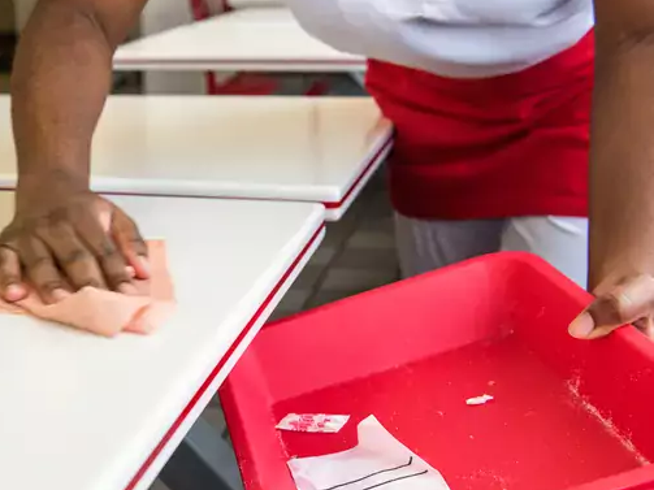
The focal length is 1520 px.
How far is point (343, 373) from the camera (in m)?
1.647
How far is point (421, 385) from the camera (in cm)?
160.4
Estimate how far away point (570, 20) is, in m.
1.777
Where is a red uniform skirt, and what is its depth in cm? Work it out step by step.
Position in the image: (489, 139)
Edges: (393, 147), (588, 131)
Apparent size = √((588 − 393)² + (147 − 131)²) = 196 px
True size ≈ 24.4 cm
Distance = focal length × true size / apparent size = 1520 × 24.4 / 196 = 189.2 cm
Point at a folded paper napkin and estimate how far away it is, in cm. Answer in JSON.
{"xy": [103, 303], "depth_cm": 135.8}
